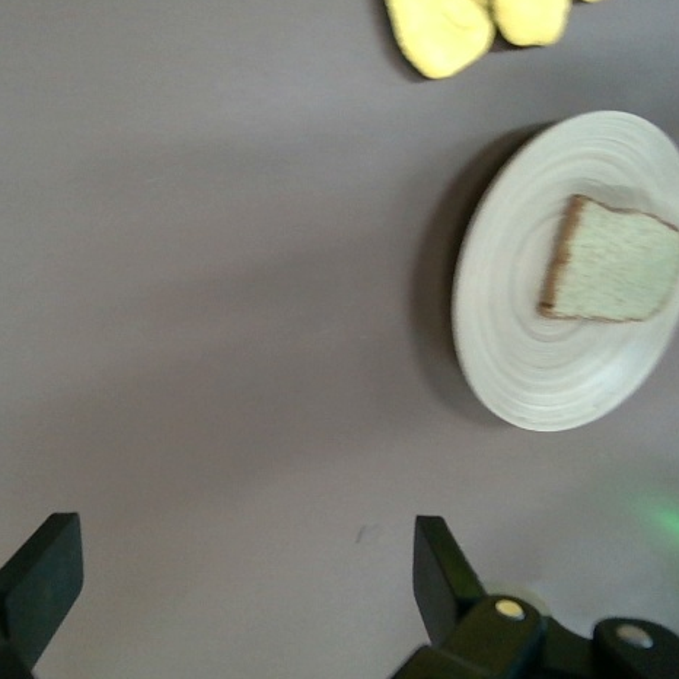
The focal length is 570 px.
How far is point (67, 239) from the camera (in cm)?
37.8
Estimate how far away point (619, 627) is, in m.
0.10
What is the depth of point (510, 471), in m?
0.62
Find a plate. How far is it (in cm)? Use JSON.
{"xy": [548, 373], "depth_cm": 57.2}
